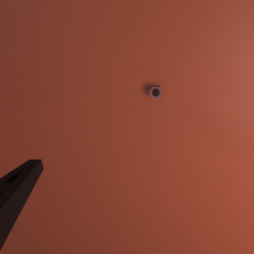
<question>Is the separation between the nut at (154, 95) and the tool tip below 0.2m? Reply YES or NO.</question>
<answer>YES</answer>
